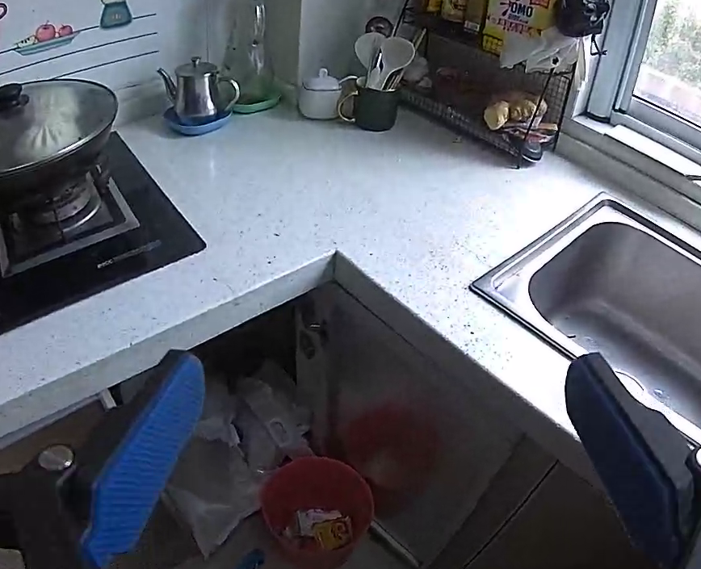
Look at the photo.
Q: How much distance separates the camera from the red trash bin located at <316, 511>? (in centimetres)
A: About 100.8 cm.
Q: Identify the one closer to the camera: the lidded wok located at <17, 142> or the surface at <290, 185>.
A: The lidded wok located at <17, 142>.
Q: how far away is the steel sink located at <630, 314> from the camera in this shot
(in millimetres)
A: About 788 mm.
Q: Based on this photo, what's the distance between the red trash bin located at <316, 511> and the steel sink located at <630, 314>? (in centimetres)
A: About 75.5 cm.
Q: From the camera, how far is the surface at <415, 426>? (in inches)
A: About 27.1 in.
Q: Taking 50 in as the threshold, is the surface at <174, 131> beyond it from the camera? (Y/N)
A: N.
